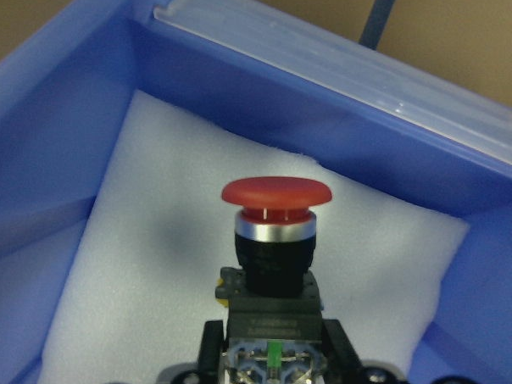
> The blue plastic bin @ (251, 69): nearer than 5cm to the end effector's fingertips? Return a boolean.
false
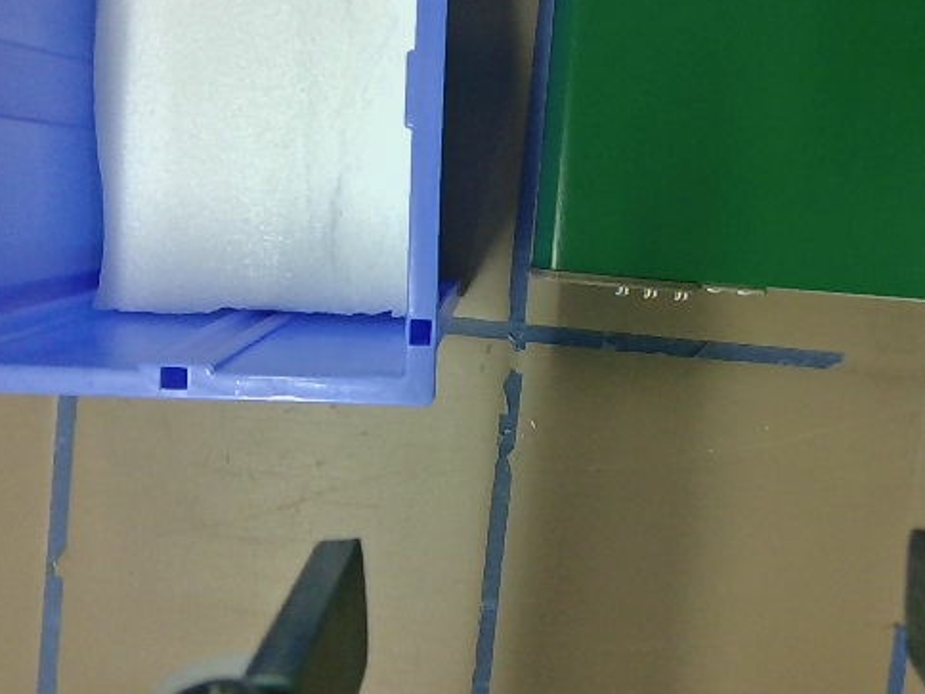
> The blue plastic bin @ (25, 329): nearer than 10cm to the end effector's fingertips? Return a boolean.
false
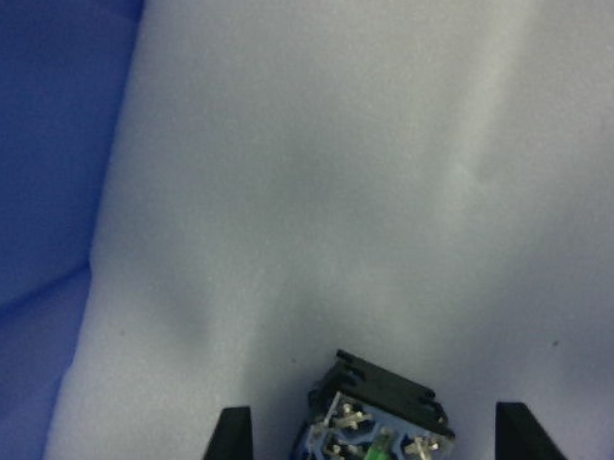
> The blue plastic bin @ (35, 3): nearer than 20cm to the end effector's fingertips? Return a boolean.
true
